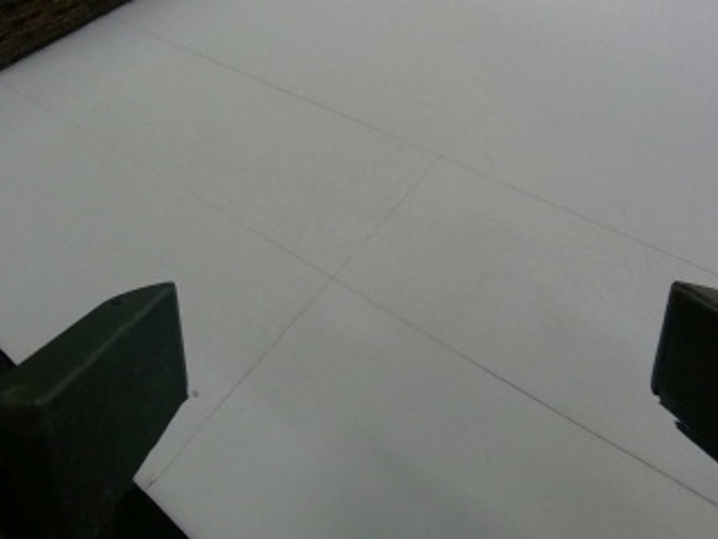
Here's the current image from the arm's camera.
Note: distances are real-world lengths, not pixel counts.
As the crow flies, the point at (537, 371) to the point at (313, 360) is 4 inches.
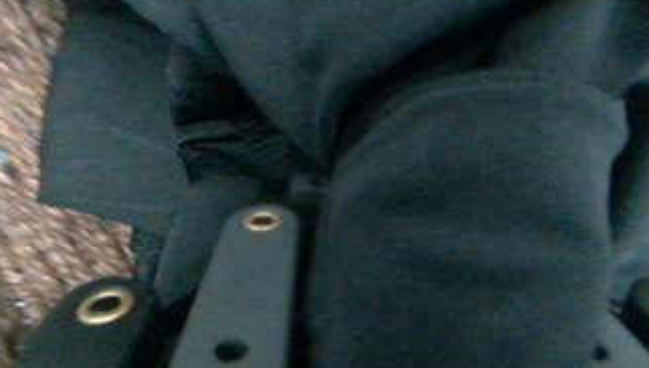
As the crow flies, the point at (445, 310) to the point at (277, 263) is 1 inch.
